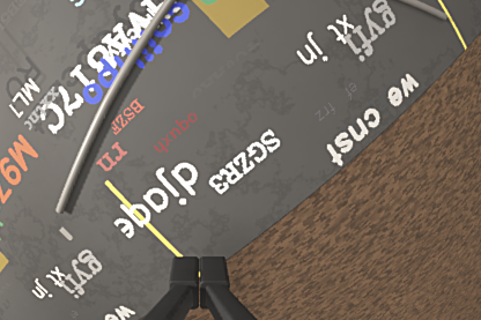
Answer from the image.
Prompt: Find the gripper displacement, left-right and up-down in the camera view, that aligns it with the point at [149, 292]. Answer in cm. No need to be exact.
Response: Left 4 centimeters, down 9 centimeters

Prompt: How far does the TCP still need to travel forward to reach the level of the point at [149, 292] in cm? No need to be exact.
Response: Roughly 11 centimeters

